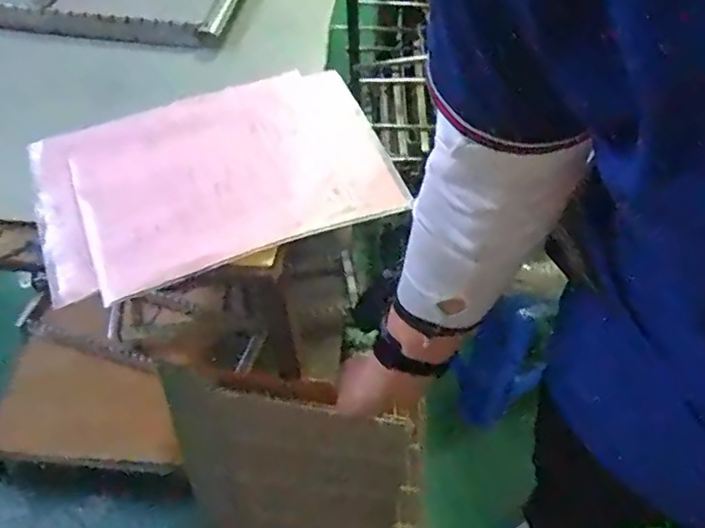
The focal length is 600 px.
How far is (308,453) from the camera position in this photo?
115.7 cm

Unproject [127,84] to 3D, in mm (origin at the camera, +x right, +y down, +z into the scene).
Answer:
(-320, -256, 854)

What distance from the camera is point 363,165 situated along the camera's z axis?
2.034ft

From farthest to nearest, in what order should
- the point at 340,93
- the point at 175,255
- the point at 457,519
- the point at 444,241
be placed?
the point at 457,519, the point at 340,93, the point at 175,255, the point at 444,241

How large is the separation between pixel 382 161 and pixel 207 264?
0.689ft

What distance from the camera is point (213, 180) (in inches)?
23.55

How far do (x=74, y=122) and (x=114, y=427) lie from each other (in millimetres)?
598

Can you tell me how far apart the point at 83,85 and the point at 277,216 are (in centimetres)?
44.5

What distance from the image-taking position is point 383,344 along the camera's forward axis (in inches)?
21.02

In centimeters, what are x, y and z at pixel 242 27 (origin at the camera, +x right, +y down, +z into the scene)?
(-14.3, -30.8, 78.2)

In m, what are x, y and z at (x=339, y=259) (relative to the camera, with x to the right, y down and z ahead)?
(-0.013, -0.005, 0.580)

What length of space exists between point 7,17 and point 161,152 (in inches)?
14.33

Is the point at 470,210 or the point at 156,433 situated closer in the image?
the point at 470,210

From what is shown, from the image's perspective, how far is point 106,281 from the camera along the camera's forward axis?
1.767 feet

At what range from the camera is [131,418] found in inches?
46.11

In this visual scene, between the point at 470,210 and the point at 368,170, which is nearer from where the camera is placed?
the point at 470,210

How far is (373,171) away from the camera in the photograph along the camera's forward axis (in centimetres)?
61.6

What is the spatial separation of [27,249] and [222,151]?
0.210 meters

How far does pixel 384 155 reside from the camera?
2.051 feet

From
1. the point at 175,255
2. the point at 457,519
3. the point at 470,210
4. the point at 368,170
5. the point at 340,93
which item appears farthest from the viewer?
the point at 457,519

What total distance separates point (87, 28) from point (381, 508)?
37.50 inches

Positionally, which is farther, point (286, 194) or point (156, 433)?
point (156, 433)

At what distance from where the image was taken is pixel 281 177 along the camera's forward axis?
61.1cm
